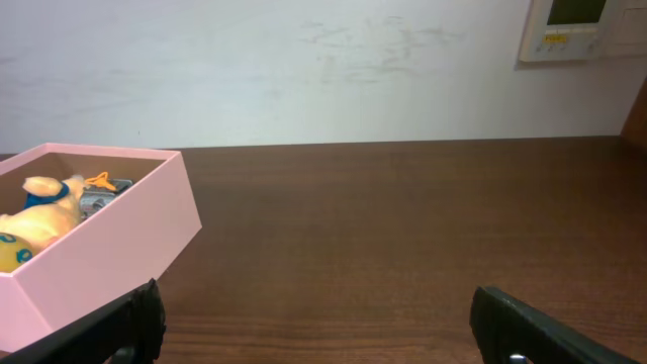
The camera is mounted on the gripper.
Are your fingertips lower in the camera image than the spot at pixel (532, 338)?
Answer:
No.
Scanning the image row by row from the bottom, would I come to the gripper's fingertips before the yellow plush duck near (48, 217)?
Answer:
Yes.
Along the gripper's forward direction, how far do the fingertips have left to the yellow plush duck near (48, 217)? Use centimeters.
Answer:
Around 21.1 centimeters forward.
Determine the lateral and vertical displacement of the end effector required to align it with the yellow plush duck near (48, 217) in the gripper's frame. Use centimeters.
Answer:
The gripper should go 27.9 centimeters left and 10.0 centimeters down.
